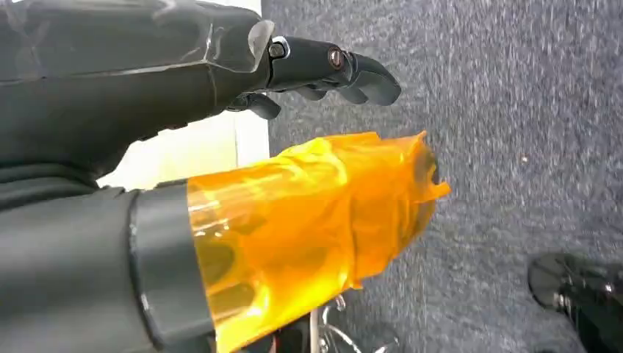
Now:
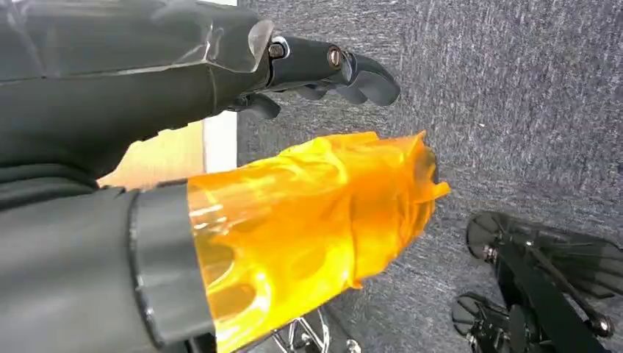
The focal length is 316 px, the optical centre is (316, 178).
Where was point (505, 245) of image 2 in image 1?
[579, 292]
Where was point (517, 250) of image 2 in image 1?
[595, 297]
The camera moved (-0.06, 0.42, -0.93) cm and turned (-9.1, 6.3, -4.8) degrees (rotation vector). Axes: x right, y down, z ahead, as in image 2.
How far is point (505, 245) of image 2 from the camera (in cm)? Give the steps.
Match in image 1: (579, 292)
Lens distortion: small
With the camera's turn undone = (579, 292) rotated by (9.1, -6.3, 4.8) degrees = (508, 249)
Parallax in y = 249 - 245 = 4 px, too small to triangulate
Estimated depth ≈ 47.6 cm
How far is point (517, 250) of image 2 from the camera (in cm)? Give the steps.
Match in image 1: (595, 297)
Lens distortion: small
With the camera's turn undone = (595, 297) rotated by (9.1, -6.3, 4.8) degrees = (520, 254)
Parallax in y = 254 - 250 = 4 px, too small to triangulate
Estimated depth ≈ 46.0 cm
